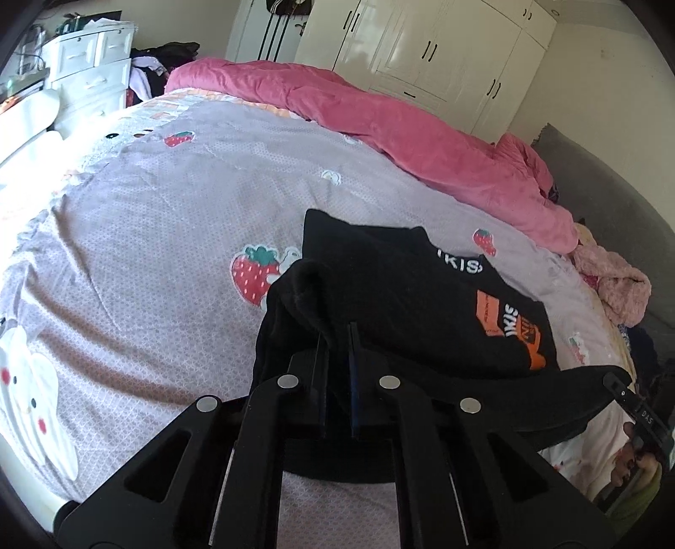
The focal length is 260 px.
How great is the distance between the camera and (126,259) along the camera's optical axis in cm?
18.5

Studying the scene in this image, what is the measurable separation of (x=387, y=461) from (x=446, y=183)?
0.535 meters

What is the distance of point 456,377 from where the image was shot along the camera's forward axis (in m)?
0.210

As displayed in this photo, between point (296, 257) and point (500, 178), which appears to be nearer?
point (296, 257)

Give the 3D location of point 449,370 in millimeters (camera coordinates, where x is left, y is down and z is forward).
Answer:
(-104, 93, 211)

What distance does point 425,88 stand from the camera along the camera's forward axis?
6.689 ft

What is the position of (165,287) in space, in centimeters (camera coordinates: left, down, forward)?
(14.5, 1.5, 18.4)

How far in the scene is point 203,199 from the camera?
10.58 inches

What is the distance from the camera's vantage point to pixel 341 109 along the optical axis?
1.895 ft

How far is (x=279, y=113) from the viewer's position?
0.581m

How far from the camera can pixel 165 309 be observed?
0.559 feet

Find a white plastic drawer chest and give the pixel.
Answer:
(88, 71)

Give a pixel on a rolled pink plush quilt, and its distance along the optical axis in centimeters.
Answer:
[421,139], 53.3 centimeters

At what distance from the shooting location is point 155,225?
0.732ft

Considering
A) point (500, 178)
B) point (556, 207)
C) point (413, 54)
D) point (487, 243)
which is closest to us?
point (487, 243)

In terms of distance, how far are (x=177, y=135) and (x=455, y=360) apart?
518 mm

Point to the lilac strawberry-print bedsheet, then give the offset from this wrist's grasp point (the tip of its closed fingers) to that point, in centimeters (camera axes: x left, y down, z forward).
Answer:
(168, 203), offset (19.4, -11.1, 11.6)

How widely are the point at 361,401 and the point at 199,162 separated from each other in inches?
14.56

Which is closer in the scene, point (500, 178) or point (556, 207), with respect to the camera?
point (500, 178)

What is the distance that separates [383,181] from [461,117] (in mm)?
2584
